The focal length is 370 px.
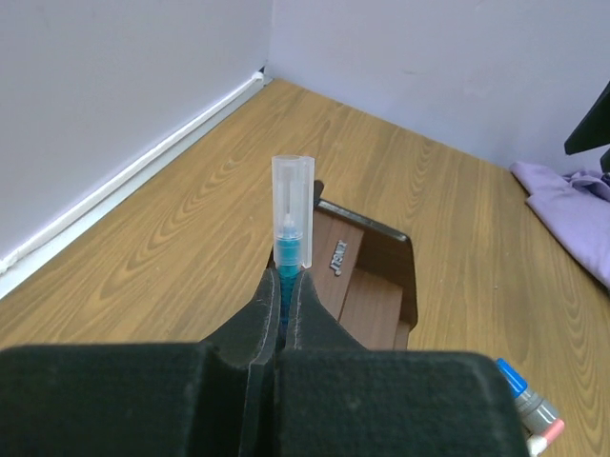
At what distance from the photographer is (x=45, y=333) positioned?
11.74 inches

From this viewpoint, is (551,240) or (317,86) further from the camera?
(317,86)

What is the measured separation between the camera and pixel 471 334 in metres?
0.383

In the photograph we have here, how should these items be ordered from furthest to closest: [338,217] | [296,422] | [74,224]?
1. [74,224]
2. [338,217]
3. [296,422]

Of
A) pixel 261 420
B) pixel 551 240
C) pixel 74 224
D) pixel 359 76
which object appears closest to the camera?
pixel 261 420

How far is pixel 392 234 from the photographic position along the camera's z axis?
26.4 cm

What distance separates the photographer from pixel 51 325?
304 mm

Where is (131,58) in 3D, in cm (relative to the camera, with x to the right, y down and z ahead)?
(-18.5, -18.3, 38.7)

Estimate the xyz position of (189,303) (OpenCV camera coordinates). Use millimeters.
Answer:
(-109, 65, 342)

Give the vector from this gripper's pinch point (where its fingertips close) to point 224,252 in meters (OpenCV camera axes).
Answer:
(-0.080, 0.002, 0.240)

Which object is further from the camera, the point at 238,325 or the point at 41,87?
the point at 41,87

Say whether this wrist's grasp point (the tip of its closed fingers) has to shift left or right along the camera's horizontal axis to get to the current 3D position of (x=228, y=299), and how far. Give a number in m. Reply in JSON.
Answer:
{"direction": "left", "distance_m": 0.069}

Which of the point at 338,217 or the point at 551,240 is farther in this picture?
the point at 551,240

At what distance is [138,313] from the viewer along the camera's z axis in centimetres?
32.5

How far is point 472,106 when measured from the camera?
63.1 centimetres

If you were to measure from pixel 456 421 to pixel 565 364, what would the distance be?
454 mm

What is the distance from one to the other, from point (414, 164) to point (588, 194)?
0.927ft

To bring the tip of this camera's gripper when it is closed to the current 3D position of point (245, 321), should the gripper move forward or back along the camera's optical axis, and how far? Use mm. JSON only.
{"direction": "back", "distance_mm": 56}

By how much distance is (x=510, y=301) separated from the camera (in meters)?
0.426

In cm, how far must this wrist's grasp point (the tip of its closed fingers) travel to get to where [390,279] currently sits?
16.0

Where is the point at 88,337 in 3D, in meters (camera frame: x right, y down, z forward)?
(-0.180, 0.086, 0.303)

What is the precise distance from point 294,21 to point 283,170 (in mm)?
621

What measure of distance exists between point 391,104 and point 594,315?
0.452m

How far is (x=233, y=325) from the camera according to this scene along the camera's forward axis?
0.297 ft

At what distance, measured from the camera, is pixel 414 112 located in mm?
673

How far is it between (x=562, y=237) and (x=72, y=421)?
2.005ft

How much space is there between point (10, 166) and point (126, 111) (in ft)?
0.448
